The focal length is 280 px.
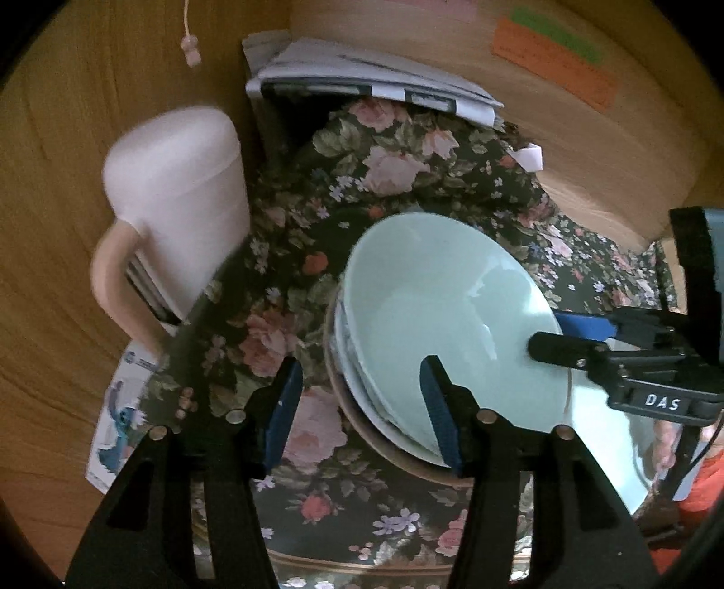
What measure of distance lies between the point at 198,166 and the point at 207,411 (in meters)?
0.138

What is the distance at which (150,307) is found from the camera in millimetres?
165

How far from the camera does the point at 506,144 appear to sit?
0.858 feet

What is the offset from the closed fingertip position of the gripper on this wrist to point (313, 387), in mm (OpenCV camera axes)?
(-31, 25, 36)

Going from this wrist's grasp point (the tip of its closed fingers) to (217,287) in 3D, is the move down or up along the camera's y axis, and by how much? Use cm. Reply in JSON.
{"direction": "up", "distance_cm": 3.7}

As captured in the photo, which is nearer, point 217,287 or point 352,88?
point 217,287

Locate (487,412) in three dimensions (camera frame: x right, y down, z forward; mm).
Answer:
(39, 37, 74)

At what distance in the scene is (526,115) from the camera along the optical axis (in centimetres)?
27.9

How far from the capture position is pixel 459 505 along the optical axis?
0.131 metres

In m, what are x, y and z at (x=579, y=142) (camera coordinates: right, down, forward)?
(0.332, -0.228, 0.279)

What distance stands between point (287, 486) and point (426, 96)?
0.290m

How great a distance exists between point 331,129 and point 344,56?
0.280 ft

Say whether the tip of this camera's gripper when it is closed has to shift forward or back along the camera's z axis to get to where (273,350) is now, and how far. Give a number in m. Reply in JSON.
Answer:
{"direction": "forward", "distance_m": 0.062}

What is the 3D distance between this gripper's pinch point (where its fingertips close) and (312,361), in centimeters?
5.8

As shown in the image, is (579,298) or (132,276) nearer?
(132,276)

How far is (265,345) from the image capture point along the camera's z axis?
19.2 centimetres

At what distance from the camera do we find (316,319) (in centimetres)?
19.8

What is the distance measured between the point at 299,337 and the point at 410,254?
97mm

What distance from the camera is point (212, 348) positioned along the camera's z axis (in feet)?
0.472

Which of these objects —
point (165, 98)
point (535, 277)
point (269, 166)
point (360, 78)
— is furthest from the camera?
point (535, 277)

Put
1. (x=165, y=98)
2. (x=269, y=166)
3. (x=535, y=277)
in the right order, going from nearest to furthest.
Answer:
(x=165, y=98) < (x=269, y=166) < (x=535, y=277)

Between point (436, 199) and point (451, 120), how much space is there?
8.9 cm

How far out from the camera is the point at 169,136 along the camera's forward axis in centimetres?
9.0

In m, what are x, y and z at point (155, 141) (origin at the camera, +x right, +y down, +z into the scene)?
(-0.096, -0.070, 0.087)

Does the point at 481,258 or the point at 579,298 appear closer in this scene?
the point at 481,258

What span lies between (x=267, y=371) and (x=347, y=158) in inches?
7.33

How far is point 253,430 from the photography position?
0.072 metres
